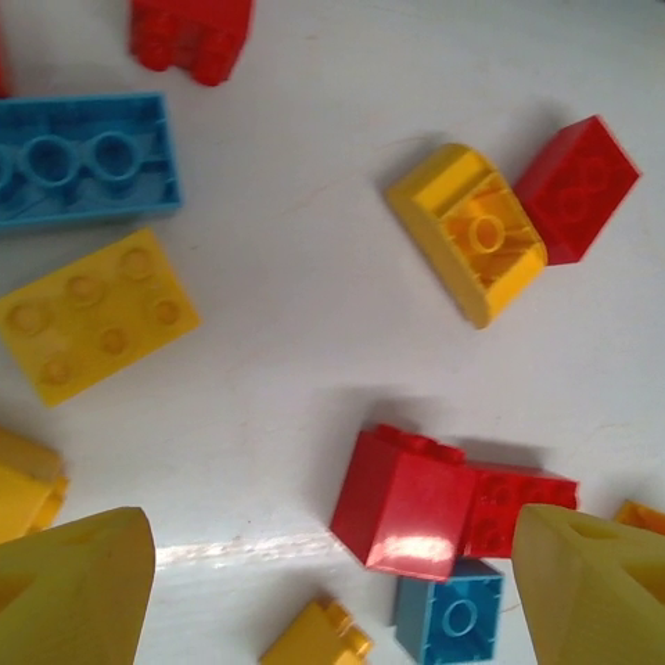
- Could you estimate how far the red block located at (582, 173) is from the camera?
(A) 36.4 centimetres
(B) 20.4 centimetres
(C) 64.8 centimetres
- B
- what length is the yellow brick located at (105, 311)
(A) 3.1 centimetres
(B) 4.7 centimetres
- B
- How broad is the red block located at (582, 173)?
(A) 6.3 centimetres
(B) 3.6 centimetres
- B
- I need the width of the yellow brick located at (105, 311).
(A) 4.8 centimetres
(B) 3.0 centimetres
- B
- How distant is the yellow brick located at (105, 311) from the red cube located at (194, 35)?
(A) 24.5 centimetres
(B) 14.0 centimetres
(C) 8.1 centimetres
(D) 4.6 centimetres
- C
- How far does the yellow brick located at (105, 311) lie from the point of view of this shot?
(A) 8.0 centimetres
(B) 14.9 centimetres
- B
